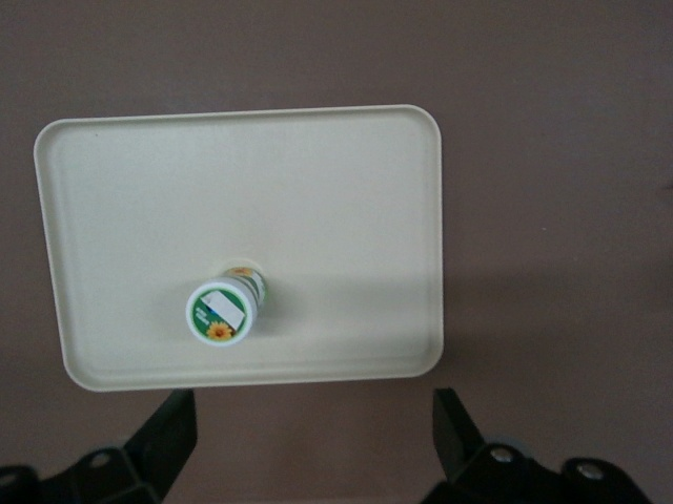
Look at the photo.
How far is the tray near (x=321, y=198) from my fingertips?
0.264 m

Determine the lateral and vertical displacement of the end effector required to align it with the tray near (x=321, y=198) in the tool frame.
left: 0.011 m / up: 0.074 m

